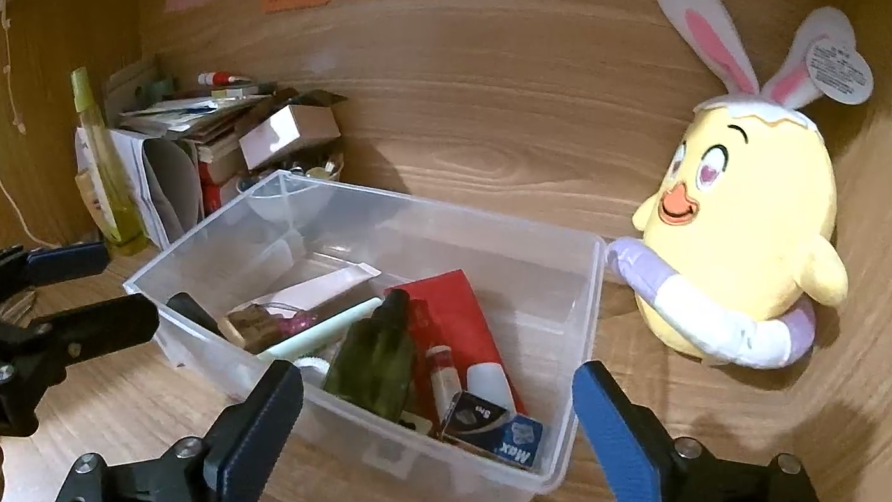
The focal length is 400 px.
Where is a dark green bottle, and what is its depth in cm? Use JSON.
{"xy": [369, 375], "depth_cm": 18.1}
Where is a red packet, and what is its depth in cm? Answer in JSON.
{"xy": [447, 314], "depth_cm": 24.5}
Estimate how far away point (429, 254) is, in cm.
28.7
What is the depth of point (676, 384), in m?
0.222
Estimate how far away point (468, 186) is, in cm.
37.4
